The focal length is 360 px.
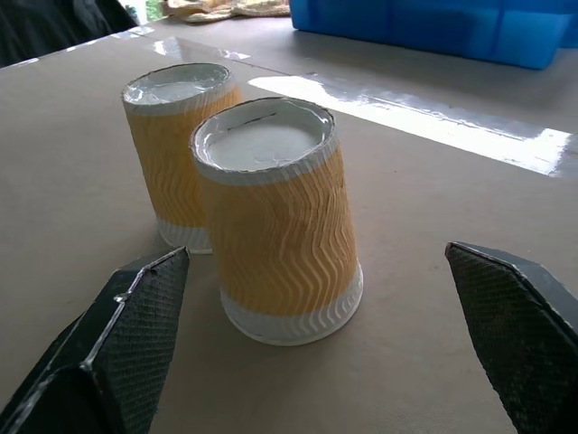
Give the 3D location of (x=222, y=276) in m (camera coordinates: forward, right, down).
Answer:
(0.153, -0.026, 0.025)

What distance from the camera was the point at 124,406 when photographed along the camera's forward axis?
63 millimetres

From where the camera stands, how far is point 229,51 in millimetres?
471

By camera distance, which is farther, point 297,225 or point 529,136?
point 529,136

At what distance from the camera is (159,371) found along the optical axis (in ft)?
0.253

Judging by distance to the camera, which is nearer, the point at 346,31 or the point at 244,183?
the point at 244,183

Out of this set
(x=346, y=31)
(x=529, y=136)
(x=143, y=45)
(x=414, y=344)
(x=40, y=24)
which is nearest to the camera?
(x=414, y=344)

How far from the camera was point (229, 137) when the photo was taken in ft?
0.462

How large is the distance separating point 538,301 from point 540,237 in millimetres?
143

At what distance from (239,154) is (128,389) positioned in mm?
85

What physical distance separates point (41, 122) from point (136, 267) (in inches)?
15.31

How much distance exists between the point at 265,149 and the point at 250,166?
0.012m

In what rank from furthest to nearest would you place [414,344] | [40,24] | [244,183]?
[40,24] → [414,344] → [244,183]

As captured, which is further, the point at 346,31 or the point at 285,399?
the point at 346,31

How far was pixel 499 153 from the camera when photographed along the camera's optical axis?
0.783ft

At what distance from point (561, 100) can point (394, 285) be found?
0.237m

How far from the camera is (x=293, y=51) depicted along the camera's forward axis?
1.450 ft

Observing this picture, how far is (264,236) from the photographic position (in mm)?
127

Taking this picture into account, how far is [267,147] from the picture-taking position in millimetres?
129

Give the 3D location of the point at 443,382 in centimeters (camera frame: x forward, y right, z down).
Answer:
(13.2, 6.0, 6.2)

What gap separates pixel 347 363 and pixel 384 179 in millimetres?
128

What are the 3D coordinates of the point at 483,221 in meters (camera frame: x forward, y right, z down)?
(0.194, 0.110, 0.001)

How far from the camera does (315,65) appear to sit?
0.399 metres
